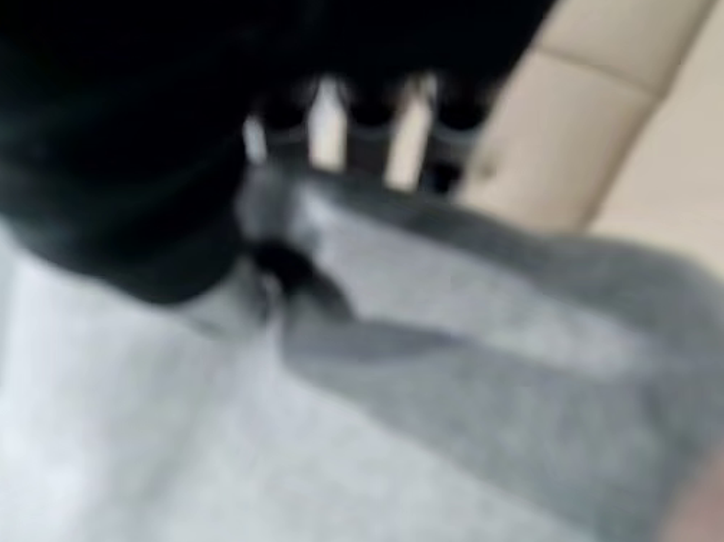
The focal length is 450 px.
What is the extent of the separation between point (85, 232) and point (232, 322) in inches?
1.42

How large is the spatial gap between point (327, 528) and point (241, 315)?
0.148 feet

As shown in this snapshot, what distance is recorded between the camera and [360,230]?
101 mm

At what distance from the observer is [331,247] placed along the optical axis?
0.331ft

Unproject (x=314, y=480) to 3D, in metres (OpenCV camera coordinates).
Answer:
(-0.010, 0.042, 0.089)

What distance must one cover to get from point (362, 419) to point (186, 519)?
0.141 ft

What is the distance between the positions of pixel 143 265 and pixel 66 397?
2.19 inches

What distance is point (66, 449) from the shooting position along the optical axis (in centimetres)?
9.7

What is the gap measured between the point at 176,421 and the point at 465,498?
63 mm

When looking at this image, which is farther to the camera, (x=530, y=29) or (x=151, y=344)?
(x=151, y=344)

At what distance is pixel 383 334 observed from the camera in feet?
0.31

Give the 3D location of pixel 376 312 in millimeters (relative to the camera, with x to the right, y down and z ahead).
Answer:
(3, 9, 97)

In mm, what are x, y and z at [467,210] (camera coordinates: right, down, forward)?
(24, -14, 105)

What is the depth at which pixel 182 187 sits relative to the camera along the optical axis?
2.40 inches

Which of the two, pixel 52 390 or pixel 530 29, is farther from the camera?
pixel 52 390

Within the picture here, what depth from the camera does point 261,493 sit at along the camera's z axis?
0.09 metres

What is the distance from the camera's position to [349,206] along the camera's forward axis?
0.10m

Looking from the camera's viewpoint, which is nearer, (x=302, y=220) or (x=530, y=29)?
(x=530, y=29)

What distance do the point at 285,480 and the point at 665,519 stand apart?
0.07 metres

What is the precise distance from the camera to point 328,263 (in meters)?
0.10

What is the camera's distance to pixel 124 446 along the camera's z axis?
3.80 inches
